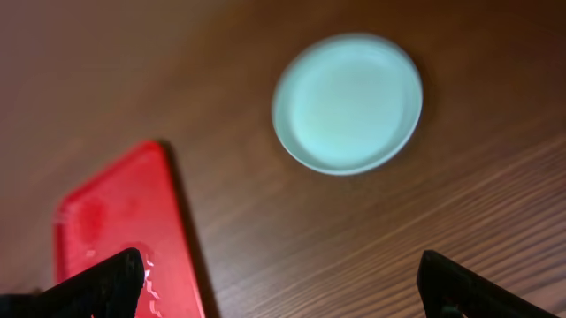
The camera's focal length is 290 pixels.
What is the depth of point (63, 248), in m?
0.546
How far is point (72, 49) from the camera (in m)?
0.493
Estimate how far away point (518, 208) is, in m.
0.286
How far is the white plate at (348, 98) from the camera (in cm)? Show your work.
True span ≈ 18.7 cm
Opposite edges: (273, 104), (421, 104)
Span in the image = 421 − 273 = 148 px
Distance = focal length × true span / span in the image = 290 × 18.7 / 148 = 36.6 cm
